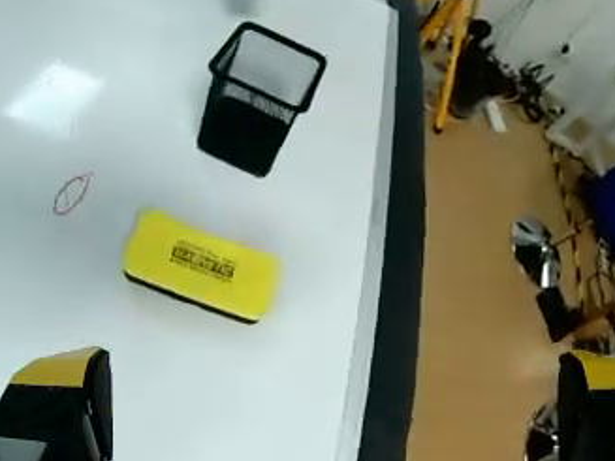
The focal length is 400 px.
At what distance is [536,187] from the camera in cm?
189.5

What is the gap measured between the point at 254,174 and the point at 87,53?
0.741ft

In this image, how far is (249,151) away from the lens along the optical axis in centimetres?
32.7

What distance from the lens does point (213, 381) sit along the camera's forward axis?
0.265 meters

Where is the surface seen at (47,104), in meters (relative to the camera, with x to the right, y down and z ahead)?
(-0.245, -0.108, 0.299)

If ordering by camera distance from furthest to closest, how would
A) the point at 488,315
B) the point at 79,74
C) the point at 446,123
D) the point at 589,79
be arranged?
the point at 589,79
the point at 446,123
the point at 488,315
the point at 79,74

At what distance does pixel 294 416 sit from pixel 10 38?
1.528 ft

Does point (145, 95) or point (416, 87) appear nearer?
point (145, 95)

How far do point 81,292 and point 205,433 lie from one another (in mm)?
132

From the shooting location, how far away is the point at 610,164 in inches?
96.99

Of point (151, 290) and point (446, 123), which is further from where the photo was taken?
point (446, 123)

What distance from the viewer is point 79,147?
0.976ft

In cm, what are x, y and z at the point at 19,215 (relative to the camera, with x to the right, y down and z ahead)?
(-22.9, -0.5, 25.5)

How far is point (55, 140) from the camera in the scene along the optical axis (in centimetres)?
29.1

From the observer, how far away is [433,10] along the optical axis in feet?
6.518

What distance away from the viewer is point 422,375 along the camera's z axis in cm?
120.7

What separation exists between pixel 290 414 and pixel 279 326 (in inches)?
2.73

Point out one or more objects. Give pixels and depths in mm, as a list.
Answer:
- eraser (200,264): 273 mm
